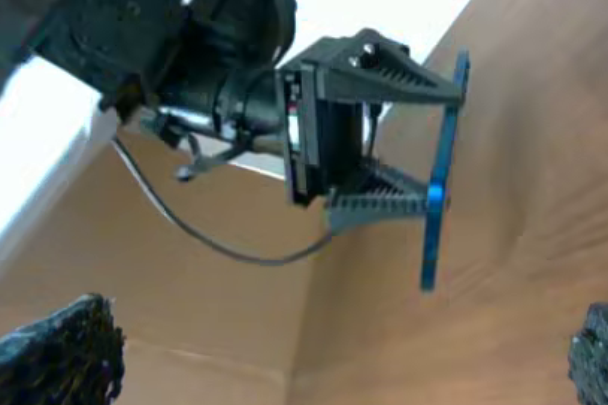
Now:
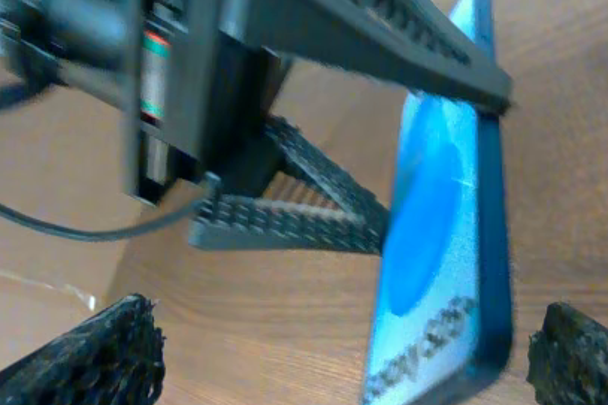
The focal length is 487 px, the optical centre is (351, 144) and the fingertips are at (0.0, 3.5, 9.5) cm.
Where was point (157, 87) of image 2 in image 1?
[296, 134]
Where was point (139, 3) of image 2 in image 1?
[283, 97]
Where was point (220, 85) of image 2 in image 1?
[324, 126]
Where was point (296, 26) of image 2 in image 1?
[346, 86]
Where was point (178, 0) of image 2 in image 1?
[298, 90]
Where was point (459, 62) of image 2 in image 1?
[431, 86]
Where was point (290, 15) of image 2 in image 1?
[342, 82]
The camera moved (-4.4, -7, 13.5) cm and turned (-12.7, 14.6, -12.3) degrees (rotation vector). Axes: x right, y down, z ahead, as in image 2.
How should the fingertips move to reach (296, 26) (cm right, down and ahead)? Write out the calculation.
In image 1: (346, 86)
Lens distortion: small
With the camera's turn undone = (346, 86) rotated by (12.7, -14.6, 12.3) degrees = (242, -46)
Shift in y = -46 - 26 = -72 px
Pixels from centre = -46 - 144 = -190 px
Depth = (focal length × move down - pixels from centre × move ahead) / shift = (487 × (-7) - (-190) × 13.5) / (-72) = (-3409 - (-2565)) / (-72) = -844 / (-72) = 11.7 cm
Right of the camera = (x - centre x) × depth / focal length = (296 - 351) × 11.7 / 487 = -1.3 cm
Down from the camera = (y - centre y) × depth / focal length = (26 - 144) × 11.7 / 487 = -2.8 cm
From the fingertips = (right, down, depth) - fingertips = (-1.3, -2.8, 11.7) - (0.0, 3.5, 9.5) = (-1.3, -6.3, 2.2) cm
Is that point where the fingertips would close? no
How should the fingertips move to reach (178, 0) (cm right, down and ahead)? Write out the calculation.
In image 1: (298, 90)
Lens distortion: small
With the camera's turn undone = (298, 90) rotated by (12.7, -14.6, 12.3) degrees = (187, -57)
Shift in y = -57 - 0 = -57 px
Pixels from centre = -57 - 144 = -201 px
Depth = (focal length × move down - pixels from centre × move ahead) / shift = (487 × (-7) - (-201) × 13.5) / (-57) = (-3409 - (-2713.5)) / (-57) = -695.5 / (-57) = 12.2 cm
Right of the camera = (x - centre x) × depth / focal length = (178 - 351) × 12.2 / 487 = -4.3 cm
Down from the camera = (y - centre y) × depth / focal length = (0 - 144) × 12.2 / 487 = -3.6 cm
From the fingertips = (right, down, depth) - fingertips = (-4.3, -3.6, 12.2) - (0.0, 3.5, 9.5) = (-4.3, -7.1, 2.7) cm
Is that point where the fingertips would close? no
